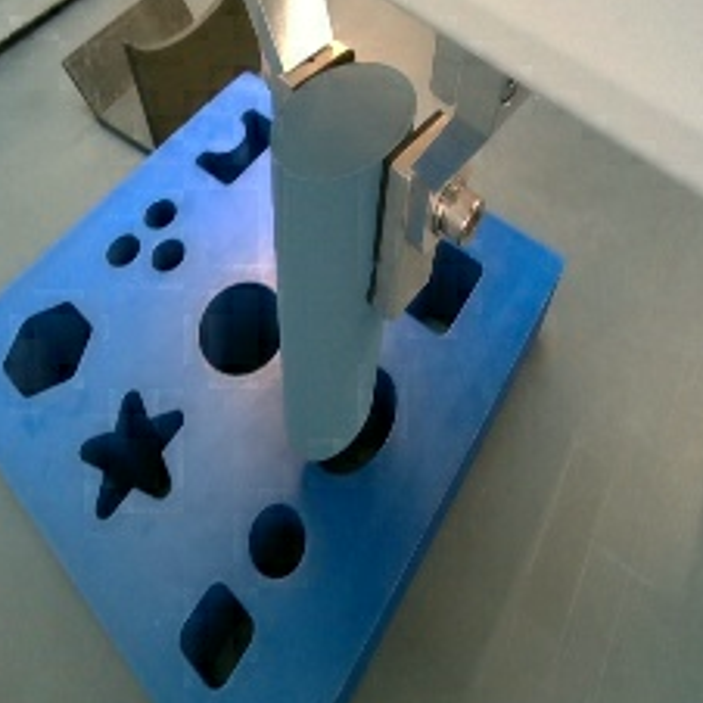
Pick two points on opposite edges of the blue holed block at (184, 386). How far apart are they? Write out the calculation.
True span: about 23.4 cm
Opposite edges: (11, 286), (433, 532)
Span in the image = sqrt((433 - 11)^2 + (532 - 286)^2) = 488 px
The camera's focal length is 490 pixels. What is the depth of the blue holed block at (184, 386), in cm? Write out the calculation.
Depth = focal length * true span / span in the image = 490 * 23.4 / 488 = 23.5 cm
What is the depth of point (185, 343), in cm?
23.5
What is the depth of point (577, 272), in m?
0.30
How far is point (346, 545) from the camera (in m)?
0.19
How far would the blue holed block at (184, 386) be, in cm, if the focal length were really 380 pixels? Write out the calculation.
Depth = focal length * true span / span in the image = 380 * 23.4 / 488 = 18.2 cm
